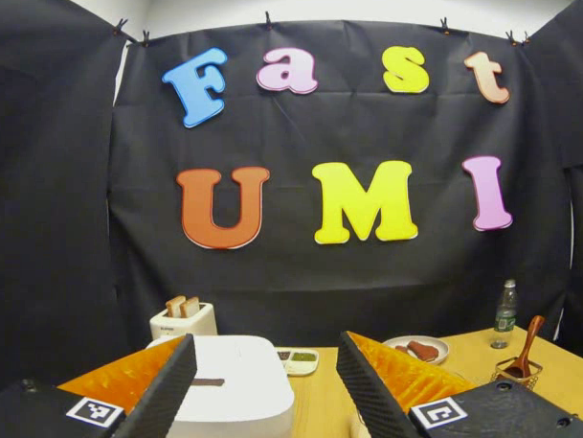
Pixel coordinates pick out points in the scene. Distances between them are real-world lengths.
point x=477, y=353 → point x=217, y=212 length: 0.946 m
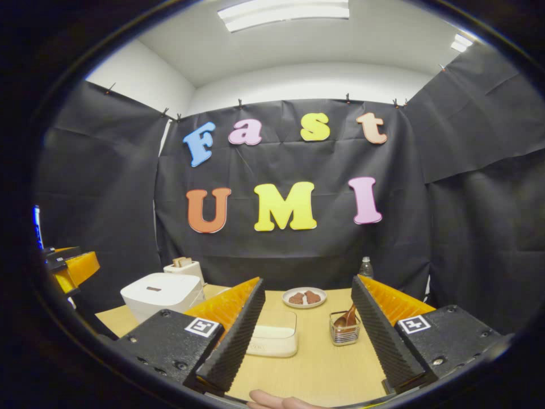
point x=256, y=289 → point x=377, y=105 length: 1.525 m
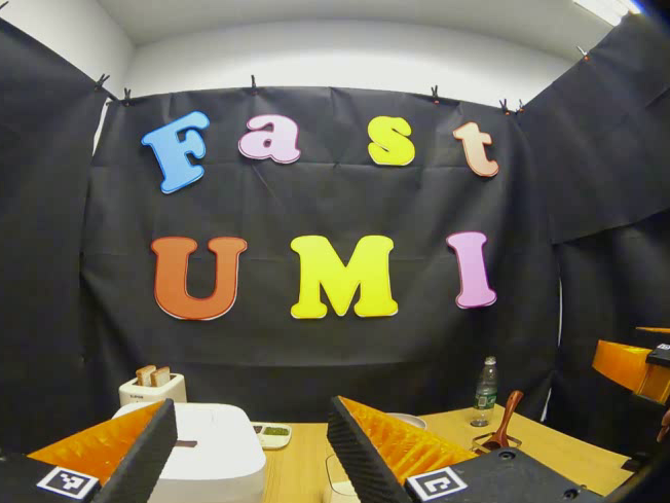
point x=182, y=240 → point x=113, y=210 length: 0.290 m
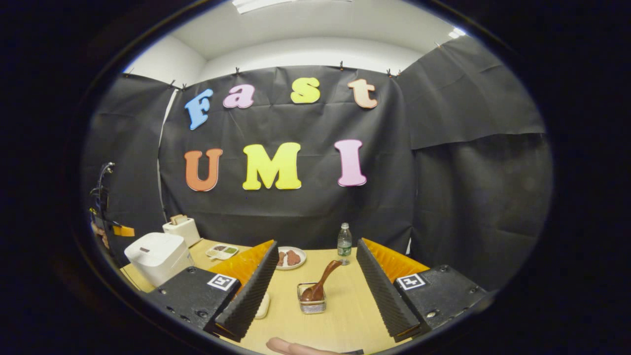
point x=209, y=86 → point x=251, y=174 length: 0.908 m
